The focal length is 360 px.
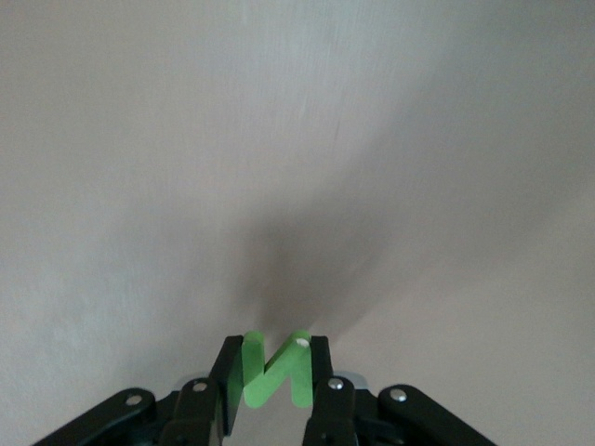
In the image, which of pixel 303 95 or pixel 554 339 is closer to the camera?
pixel 303 95

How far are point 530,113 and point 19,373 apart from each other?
0.284 metres

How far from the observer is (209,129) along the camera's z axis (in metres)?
0.164

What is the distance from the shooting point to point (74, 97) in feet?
0.520

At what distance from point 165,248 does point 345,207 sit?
0.089 m

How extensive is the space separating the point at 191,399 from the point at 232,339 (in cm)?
4.6

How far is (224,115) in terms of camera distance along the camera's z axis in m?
0.164

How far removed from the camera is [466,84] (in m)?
0.168

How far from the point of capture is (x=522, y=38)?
0.166m

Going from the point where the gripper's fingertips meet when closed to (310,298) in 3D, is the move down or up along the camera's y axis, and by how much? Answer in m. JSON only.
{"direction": "up", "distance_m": 0.022}

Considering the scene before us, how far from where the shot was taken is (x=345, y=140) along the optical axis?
169 millimetres

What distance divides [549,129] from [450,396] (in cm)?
14.9

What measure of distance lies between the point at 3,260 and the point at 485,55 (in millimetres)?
247

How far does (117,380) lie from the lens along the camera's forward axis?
184 mm

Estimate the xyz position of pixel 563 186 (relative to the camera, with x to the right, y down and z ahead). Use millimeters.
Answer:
(133, -19, 180)

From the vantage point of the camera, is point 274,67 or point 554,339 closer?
point 274,67

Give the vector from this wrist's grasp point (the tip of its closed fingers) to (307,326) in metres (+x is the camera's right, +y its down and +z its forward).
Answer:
(0.015, -0.007, 0.021)

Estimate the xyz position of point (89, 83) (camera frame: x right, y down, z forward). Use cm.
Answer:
(-9.3, -6.3, 15.8)

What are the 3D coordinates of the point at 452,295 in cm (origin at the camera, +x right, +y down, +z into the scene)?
(8.0, 3.7, 18.7)

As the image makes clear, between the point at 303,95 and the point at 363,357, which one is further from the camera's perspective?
the point at 363,357

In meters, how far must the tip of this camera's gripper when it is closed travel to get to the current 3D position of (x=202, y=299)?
0.046

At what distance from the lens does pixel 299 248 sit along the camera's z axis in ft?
0.580

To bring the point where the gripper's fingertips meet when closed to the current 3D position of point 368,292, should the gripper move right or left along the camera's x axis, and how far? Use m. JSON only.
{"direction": "right", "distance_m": 0.046}

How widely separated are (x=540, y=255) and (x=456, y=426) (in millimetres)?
130

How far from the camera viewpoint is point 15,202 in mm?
165
